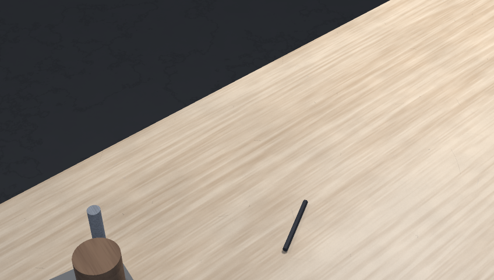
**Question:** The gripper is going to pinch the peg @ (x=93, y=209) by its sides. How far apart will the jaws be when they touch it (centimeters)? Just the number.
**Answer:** 0.8

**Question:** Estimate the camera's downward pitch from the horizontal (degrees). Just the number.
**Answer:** 41

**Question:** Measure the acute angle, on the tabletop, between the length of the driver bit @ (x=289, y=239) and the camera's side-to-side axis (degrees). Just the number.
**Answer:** 70

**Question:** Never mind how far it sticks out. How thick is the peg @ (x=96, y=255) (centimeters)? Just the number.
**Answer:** 2.8

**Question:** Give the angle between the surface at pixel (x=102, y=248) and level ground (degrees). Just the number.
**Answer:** 0

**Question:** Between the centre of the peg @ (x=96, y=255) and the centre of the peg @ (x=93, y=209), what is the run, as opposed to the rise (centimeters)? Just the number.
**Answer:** 3.2

